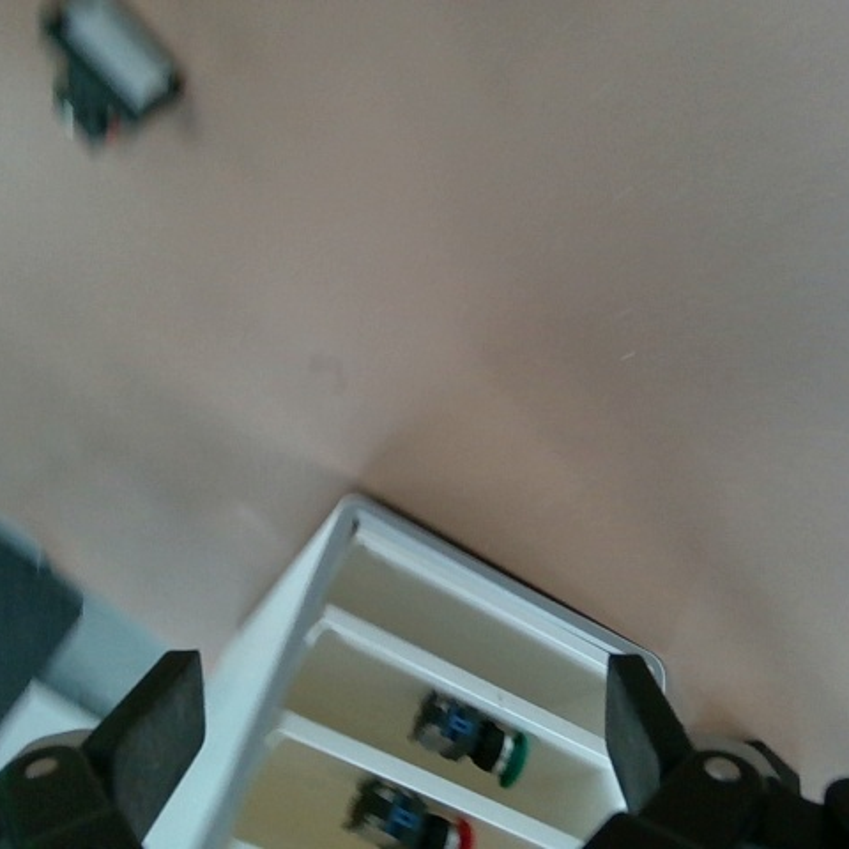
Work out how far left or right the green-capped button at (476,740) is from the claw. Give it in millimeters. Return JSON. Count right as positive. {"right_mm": 30}
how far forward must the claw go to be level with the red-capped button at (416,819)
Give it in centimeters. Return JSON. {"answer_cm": 24.6}
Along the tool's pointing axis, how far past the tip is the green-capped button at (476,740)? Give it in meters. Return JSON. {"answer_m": 0.296}
